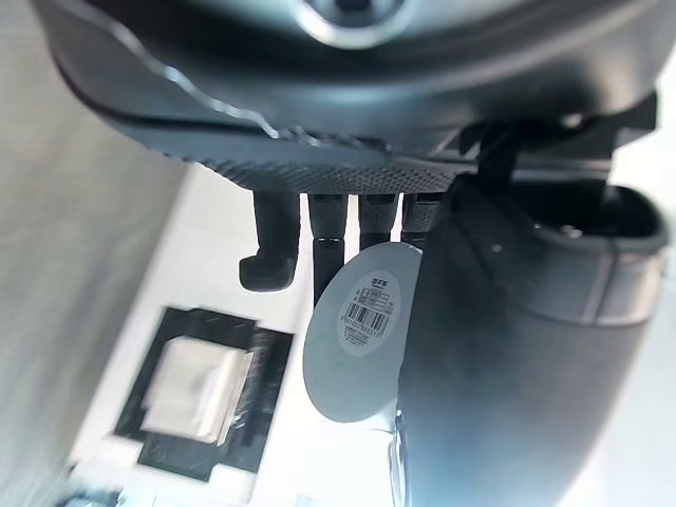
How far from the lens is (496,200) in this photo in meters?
0.049

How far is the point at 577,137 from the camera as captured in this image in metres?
0.046

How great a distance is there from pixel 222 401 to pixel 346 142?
112.9cm

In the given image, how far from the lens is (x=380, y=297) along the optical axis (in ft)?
0.366

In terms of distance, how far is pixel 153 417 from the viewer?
3.188 ft

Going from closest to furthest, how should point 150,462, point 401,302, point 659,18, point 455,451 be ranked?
1. point 659,18
2. point 455,451
3. point 401,302
4. point 150,462

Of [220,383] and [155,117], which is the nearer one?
[155,117]

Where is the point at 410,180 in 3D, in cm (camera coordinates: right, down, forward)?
(1.4, -2.3, 8.0)

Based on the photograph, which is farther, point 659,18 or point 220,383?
point 220,383

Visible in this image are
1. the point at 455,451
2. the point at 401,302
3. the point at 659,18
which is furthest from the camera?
the point at 401,302

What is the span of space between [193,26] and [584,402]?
0.074 metres

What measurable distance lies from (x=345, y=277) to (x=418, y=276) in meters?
0.066

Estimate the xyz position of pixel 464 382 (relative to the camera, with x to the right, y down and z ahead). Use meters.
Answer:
(0.019, 0.019, 0.055)

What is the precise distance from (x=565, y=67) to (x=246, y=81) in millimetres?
41

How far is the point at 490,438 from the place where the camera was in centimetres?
5.4

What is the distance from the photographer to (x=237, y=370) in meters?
1.038

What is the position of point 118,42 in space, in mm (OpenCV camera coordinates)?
(-30, -30, 40)

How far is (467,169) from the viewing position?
0.220 feet

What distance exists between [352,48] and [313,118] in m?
0.012

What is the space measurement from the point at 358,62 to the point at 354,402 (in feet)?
0.293

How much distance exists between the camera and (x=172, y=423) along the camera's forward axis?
0.975m

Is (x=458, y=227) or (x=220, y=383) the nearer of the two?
(x=458, y=227)

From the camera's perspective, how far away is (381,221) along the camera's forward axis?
0.142 m
